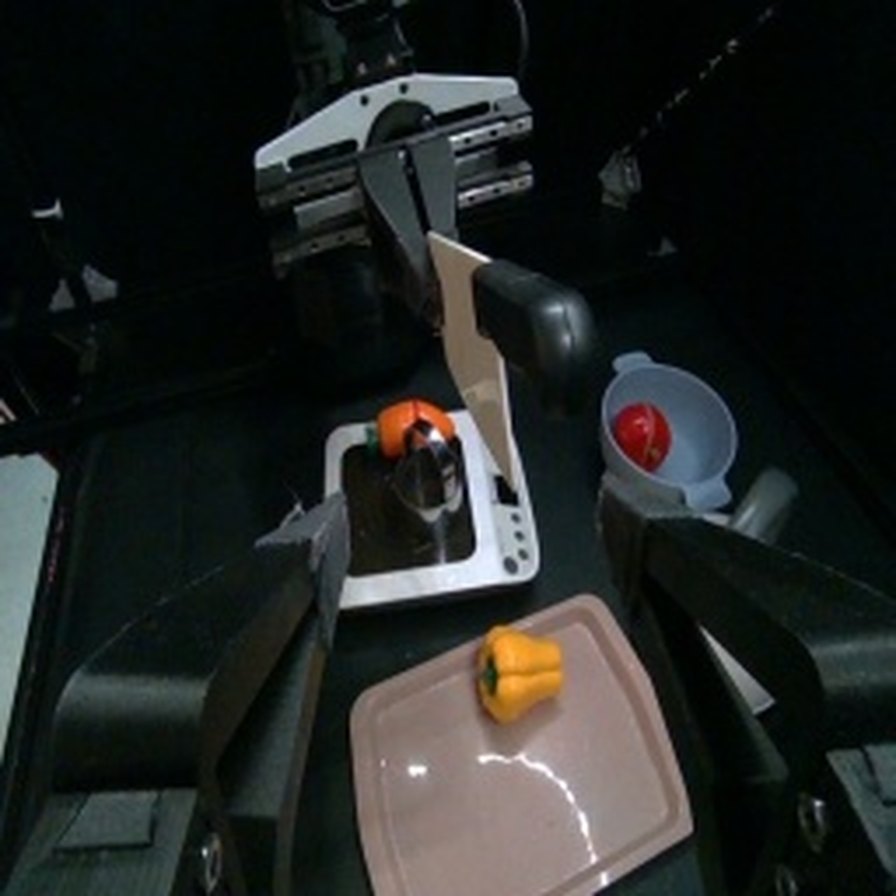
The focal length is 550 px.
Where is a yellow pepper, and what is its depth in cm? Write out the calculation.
Location: (519, 666)
Endpoints: (477, 675), (561, 675)
Apparent size = 561 - 477 = 84 px
Physical size: about 6.2 cm
Depth = focal length * physical size / apparent size = 550 * 6.2 / 84 = 40.6 cm
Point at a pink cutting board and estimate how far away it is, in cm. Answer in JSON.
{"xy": [456, 789], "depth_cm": 38.3}
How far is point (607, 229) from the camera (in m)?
0.770
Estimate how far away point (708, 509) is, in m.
0.455
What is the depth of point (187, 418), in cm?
59.6
